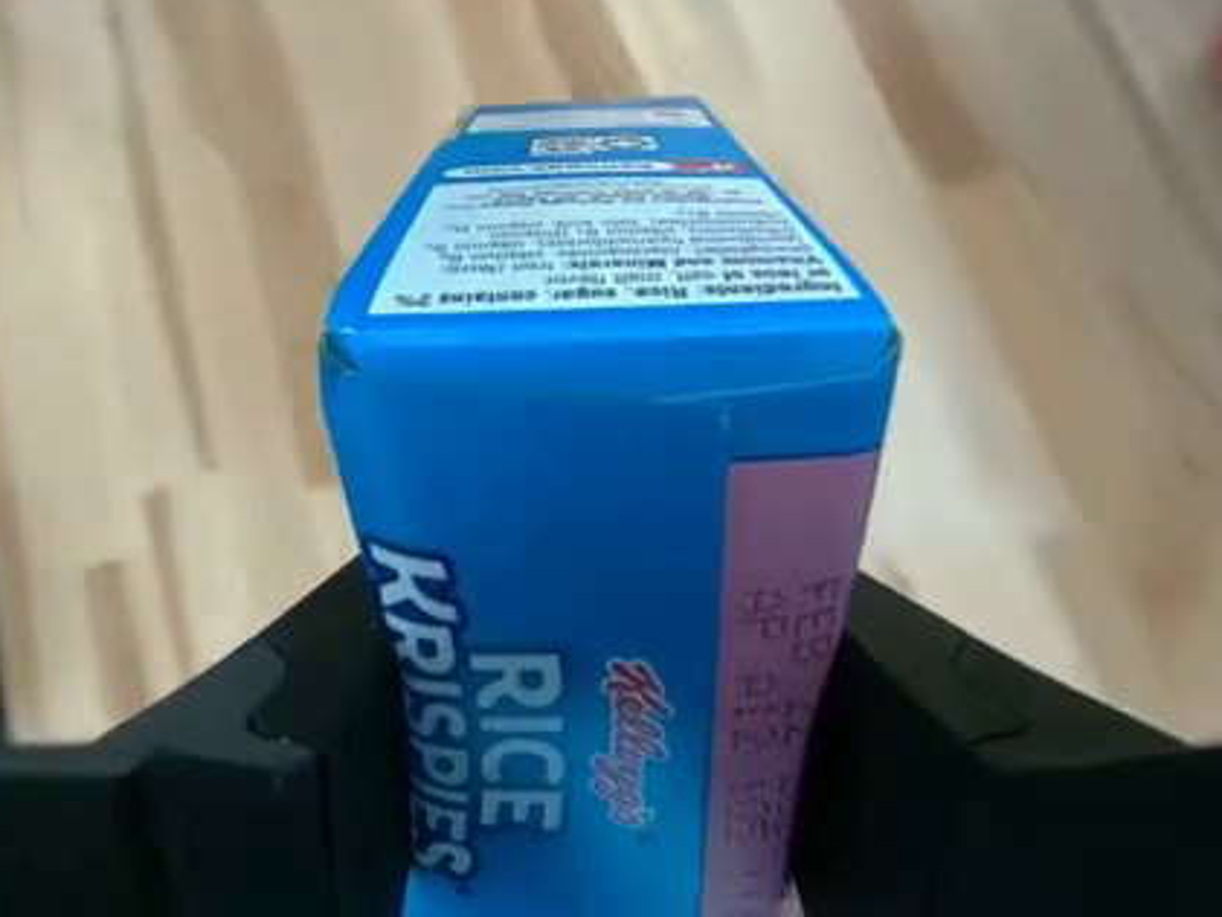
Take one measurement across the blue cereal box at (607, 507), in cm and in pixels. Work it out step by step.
Physical size: about 3.7 cm
Endpoints: (352, 507), (866, 507)
Apparent size = 866 - 352 = 514 px
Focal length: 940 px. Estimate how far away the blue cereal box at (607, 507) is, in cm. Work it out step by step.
Distance = focal length * physical size / apparent size = 940 * 3.7 / 514 = 6.8 cm
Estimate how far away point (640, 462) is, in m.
0.065
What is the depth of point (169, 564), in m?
0.467
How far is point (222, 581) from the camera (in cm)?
45.8
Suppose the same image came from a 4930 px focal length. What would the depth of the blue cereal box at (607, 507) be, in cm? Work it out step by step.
Distance = focal length * physical size / apparent size = 4930 * 3.7 / 514 = 35.5 cm
